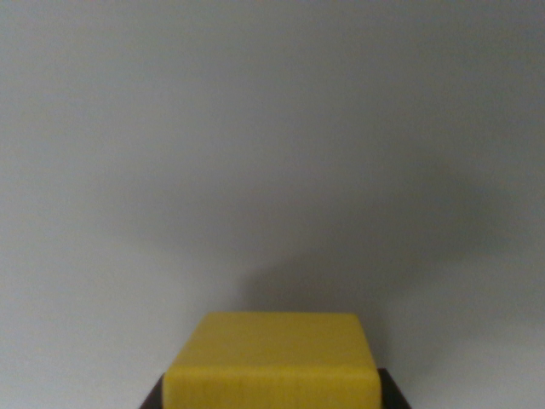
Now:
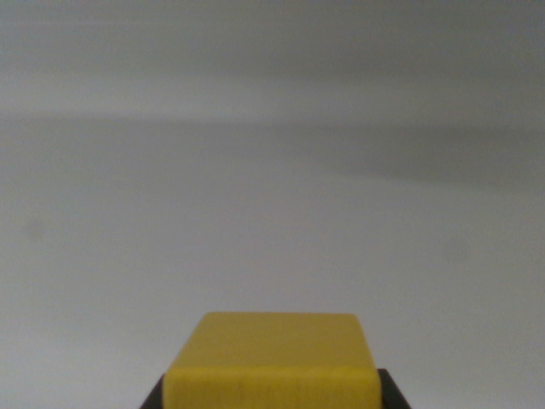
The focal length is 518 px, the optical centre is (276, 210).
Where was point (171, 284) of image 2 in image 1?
[38, 292]
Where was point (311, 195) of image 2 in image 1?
[296, 122]
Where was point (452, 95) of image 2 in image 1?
out of view
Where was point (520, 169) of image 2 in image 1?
out of view
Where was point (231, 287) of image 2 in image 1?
[148, 298]
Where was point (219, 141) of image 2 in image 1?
[119, 17]
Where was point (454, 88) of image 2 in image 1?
out of view
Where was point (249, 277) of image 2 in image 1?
[181, 279]
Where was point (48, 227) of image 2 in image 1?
out of view
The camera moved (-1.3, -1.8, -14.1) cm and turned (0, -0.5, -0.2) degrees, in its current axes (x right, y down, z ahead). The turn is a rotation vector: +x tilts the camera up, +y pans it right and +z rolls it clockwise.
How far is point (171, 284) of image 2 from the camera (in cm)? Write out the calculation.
Same point in image 1: (38, 292)
Lens distortion: small
Corrected for the turn = (38, 292) rotated by (0, 0.5, 0.2) degrees = (43, 291)
Shift in x = 43 − 171 = -128 px
Pixels from centre = 43 − 276 = -233 px
Depth = (focal length × move right − pixels from centre × move ahead) / shift = (518 × (-1.3) − (-233) × (-14.1)) / (-128) = (-673.4 − 3285.3) / (-128) = -3958.7 / (-128) = 30.9 cm
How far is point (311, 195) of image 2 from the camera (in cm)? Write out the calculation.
Same point in image 1: (296, 122)
Lens distortion: small
Corrected for the turn = (296, 122) rotated by (0, 0.5, 0.2) degrees = (301, 122)
Shift in y = 122 − 195 = -73 px
Pixels from centre = 122 − 210 = -88 px
Depth = (focal length × move down − pixels from centre × move ahead) / shift = (518 × (-1.8) − (-88) × (-14.1)) / (-73) = (-932.4 − 1240.8) / (-73) = -2173.2 / (-73) = 29.8 cm
